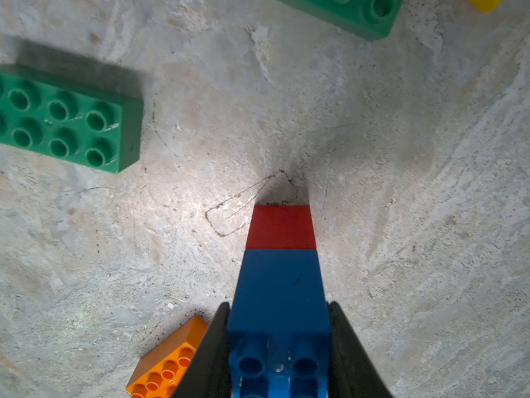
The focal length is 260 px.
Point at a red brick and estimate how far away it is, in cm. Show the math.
Pixel: (281, 226)
Endpoints: (249, 227), (313, 227)
Size in the image = 313 - 249 = 64 px
Actual size ≈ 3.1 cm
Depth = focal length * actual size / size in the image = 260 * 3.1 / 64 = 12.6 cm
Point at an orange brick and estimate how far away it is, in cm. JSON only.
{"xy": [165, 361], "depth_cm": 16.6}
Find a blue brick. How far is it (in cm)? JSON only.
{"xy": [278, 281], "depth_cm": 9.5}
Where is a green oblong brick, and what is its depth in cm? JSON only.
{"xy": [57, 117], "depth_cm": 11.2}
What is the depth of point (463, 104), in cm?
12.8
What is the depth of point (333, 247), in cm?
15.7
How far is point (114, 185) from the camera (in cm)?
14.5
